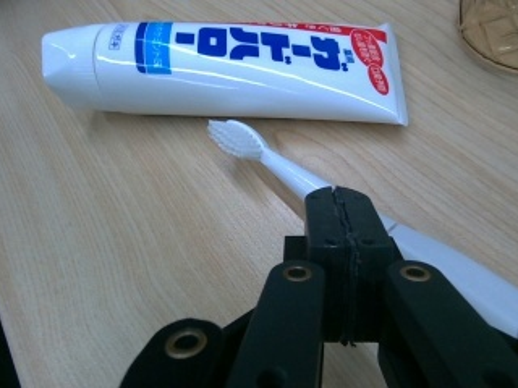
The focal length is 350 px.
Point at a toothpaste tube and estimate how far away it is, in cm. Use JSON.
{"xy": [288, 70], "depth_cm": 14.2}
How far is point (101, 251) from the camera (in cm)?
14.1
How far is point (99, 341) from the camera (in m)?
0.12
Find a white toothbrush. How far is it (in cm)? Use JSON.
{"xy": [240, 146], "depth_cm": 13.4}
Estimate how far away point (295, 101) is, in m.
0.14
